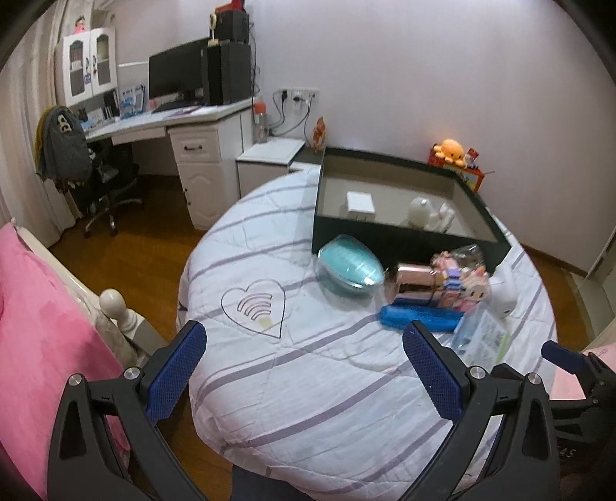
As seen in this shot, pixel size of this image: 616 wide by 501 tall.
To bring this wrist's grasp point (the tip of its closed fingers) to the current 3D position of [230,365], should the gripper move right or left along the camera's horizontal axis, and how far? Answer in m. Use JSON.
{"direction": "left", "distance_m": 0.062}

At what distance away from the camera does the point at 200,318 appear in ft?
0.699

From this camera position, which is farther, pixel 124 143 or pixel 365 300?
pixel 124 143

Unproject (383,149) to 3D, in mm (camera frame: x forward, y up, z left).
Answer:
(1329, 656, -512)

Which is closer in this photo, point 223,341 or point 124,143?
point 223,341

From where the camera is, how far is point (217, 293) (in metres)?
0.232

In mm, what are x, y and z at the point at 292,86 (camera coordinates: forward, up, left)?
(1182, 1011, 60)

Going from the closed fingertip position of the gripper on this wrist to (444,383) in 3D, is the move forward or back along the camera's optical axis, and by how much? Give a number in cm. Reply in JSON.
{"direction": "back", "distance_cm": 6.5}

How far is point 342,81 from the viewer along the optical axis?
1.101m

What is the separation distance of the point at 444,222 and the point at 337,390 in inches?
10.00

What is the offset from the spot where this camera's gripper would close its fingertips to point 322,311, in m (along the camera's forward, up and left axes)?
(0.094, -0.021, -0.019)

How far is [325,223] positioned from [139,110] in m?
2.107

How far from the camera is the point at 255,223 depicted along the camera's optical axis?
315 millimetres

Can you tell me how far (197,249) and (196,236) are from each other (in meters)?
1.204

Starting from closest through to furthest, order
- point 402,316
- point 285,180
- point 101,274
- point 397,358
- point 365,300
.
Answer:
1. point 397,358
2. point 402,316
3. point 365,300
4. point 285,180
5. point 101,274

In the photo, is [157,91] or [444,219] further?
[157,91]

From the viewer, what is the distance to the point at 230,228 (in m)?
0.309

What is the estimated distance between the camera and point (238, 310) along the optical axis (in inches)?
8.63

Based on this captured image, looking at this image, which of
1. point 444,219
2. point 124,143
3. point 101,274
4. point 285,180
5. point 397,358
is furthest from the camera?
point 124,143

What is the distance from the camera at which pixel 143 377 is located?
6.1 cm

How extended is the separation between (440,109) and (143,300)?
198.8cm

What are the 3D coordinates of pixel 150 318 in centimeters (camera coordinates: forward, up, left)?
(93.9, -31.2, 73.0)

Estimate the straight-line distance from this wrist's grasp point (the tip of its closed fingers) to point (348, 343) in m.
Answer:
0.093

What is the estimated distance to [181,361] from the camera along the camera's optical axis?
0.081 metres

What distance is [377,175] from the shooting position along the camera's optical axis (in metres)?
0.433

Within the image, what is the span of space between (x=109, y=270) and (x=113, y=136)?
0.857m

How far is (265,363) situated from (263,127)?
1.422 metres
